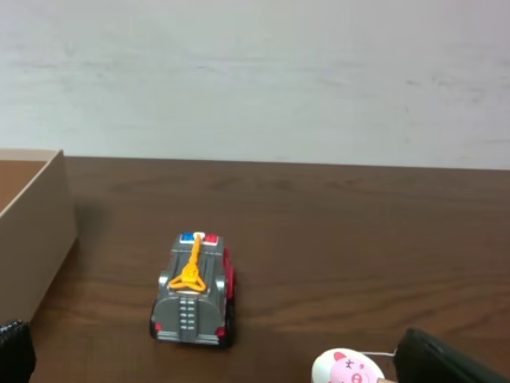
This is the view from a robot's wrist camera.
> The gripper is over the toy fire truck and must go to the white pig-faced rattle drum. Which way across the image should it move, right or left?
right
> Which side of the image, left or right, is nearer to the white pig-faced rattle drum?
right
